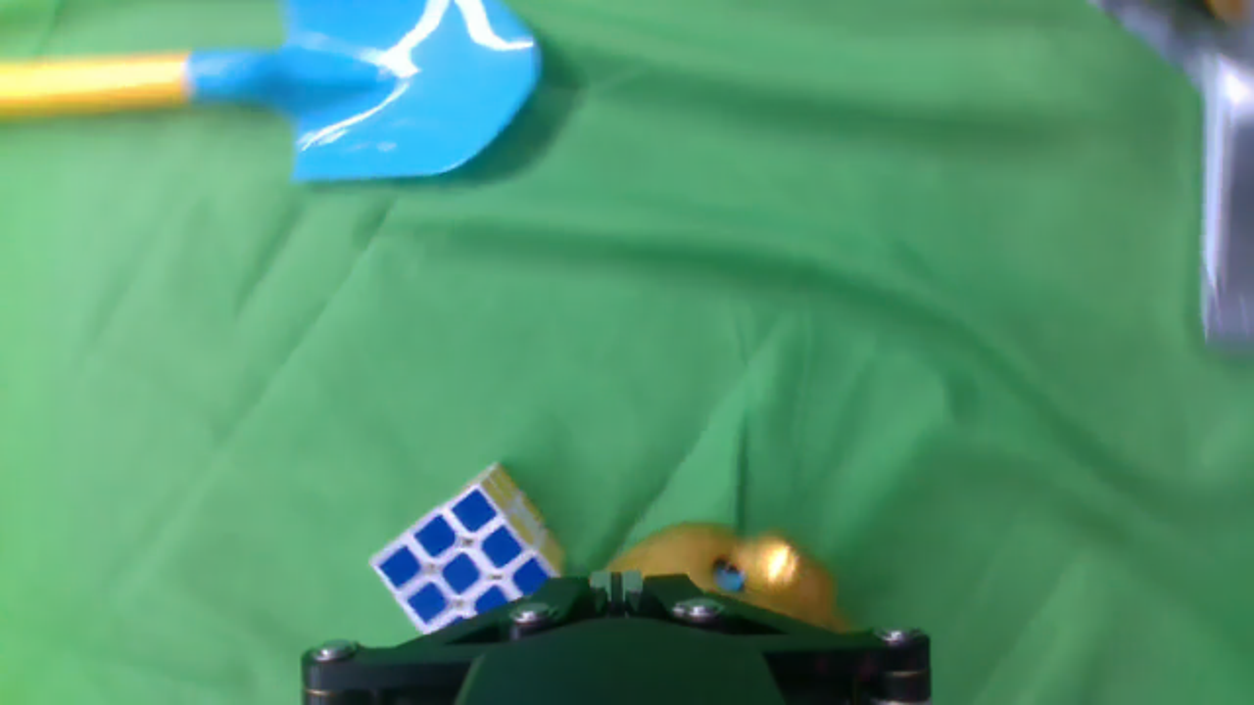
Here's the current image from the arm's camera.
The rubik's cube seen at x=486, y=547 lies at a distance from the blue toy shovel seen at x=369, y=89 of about 8.4 inches.
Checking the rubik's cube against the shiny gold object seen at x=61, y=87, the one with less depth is the rubik's cube.
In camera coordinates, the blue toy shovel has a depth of 15.9 inches.
